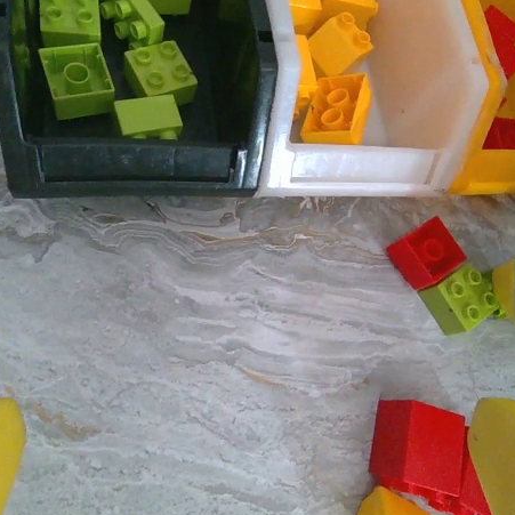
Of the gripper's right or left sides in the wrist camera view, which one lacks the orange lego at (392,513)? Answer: left
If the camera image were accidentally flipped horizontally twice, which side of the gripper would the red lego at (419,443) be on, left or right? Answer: right
